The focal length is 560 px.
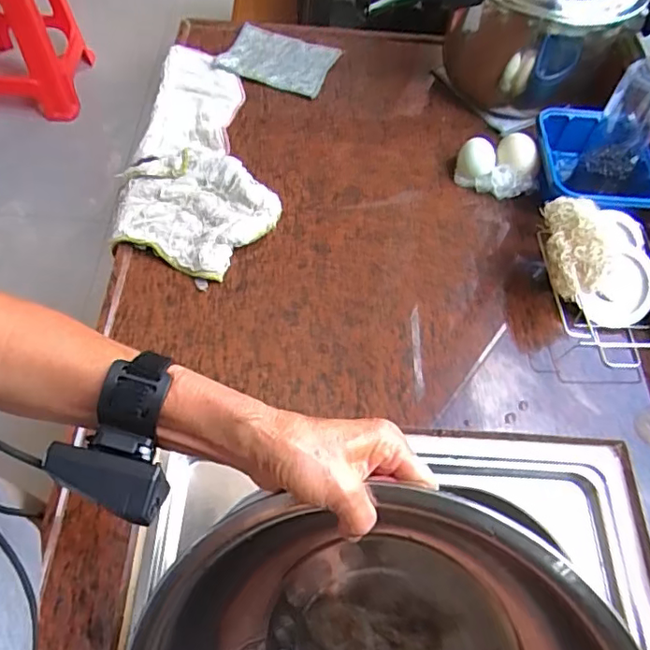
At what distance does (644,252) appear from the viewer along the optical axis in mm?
594

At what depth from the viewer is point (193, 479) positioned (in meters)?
0.51

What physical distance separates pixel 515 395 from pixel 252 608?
30.3cm

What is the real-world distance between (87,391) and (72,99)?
181.8cm

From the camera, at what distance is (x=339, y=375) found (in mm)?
535

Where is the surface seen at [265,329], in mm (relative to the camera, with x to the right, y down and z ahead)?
(-60, 4, 555)

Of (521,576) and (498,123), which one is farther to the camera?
(498,123)

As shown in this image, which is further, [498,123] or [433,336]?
[498,123]

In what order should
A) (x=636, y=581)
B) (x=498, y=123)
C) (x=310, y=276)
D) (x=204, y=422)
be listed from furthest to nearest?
(x=498, y=123), (x=310, y=276), (x=636, y=581), (x=204, y=422)

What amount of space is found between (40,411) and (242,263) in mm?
302

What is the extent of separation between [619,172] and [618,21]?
16.9cm

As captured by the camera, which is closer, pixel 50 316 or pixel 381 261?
pixel 50 316

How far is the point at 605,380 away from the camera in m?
0.60

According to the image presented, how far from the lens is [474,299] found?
598 mm

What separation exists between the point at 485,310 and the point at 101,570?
17.00 inches

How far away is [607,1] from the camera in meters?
0.65

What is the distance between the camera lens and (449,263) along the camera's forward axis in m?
0.62

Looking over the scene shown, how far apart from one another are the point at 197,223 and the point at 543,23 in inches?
17.62

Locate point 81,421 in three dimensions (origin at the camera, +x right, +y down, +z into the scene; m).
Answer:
(-0.149, 0.059, 0.337)

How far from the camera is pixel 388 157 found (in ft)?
2.27

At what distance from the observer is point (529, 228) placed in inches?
25.76

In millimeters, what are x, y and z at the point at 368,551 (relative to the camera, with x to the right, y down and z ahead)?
(33, 172, 429)

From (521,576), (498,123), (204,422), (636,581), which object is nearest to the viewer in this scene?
(204,422)
